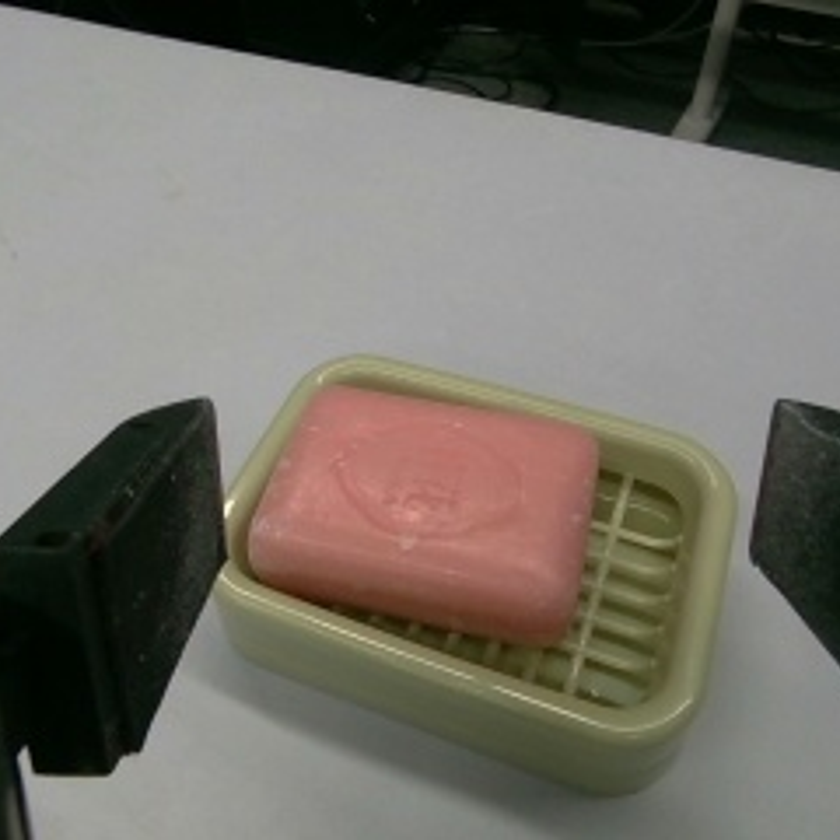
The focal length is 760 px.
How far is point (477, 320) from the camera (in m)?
0.28
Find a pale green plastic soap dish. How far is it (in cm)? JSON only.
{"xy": [579, 708], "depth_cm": 15.8}
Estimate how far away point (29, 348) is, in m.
0.28
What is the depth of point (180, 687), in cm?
19.7
